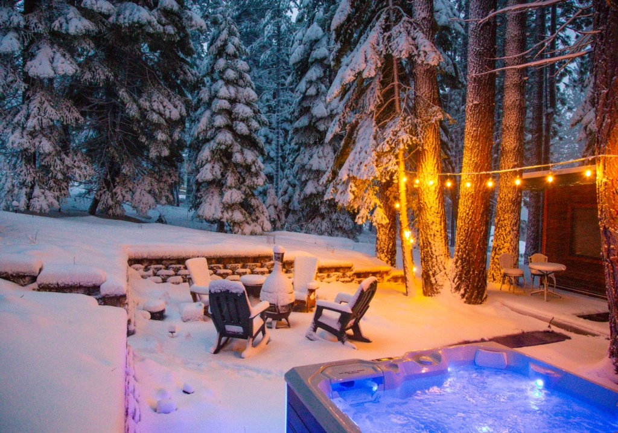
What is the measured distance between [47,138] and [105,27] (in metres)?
3.73

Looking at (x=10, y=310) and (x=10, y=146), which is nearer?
(x=10, y=310)

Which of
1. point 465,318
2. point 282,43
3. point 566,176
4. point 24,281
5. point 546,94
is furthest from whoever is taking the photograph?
point 282,43

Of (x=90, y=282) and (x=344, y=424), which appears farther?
(x=90, y=282)

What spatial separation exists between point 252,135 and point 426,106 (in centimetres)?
697

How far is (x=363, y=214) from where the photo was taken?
8.46 meters

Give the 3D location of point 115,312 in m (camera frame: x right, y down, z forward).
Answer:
(-1.89, 0.94, 3.44)

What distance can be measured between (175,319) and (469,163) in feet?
22.5

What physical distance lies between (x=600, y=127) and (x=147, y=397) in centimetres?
569

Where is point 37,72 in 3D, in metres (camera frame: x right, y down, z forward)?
(-6.79, -3.61, 8.82)

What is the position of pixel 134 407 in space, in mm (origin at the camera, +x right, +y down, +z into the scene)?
(-1366, 1497, 2766)

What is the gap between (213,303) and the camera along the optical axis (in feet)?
15.3

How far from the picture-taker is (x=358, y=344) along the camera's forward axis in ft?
17.6

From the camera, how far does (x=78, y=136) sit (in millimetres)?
11914

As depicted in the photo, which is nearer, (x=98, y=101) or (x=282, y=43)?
(x=98, y=101)

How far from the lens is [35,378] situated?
185cm

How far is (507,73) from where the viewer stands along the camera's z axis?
9.58m

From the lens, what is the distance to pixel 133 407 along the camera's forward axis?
2.74 metres

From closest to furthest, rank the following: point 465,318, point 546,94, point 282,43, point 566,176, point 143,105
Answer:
point 465,318 → point 566,176 → point 143,105 → point 546,94 → point 282,43

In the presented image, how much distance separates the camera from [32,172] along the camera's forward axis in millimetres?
9438

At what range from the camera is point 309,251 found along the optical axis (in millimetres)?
9391

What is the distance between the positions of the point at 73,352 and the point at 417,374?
325cm

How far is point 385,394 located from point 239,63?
12.2 m
